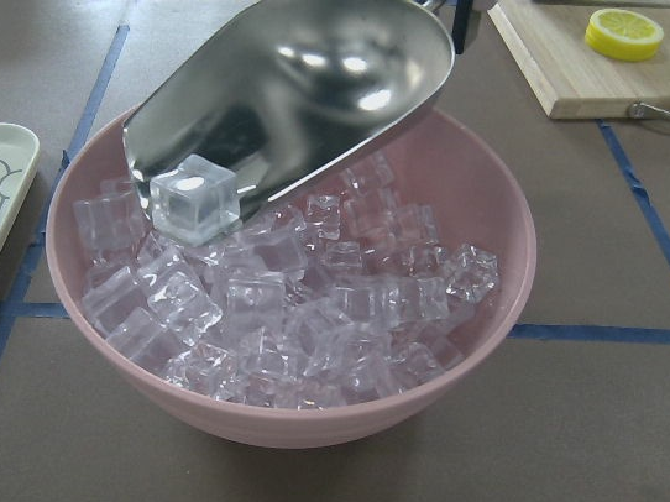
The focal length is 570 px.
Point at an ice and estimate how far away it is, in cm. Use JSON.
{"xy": [207, 184], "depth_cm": 21.5}
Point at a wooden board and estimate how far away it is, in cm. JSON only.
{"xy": [575, 80], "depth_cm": 45.4}
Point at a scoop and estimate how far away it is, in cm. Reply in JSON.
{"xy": [303, 85], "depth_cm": 24.1}
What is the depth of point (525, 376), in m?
0.305
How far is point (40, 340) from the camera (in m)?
0.309
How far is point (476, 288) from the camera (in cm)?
25.1
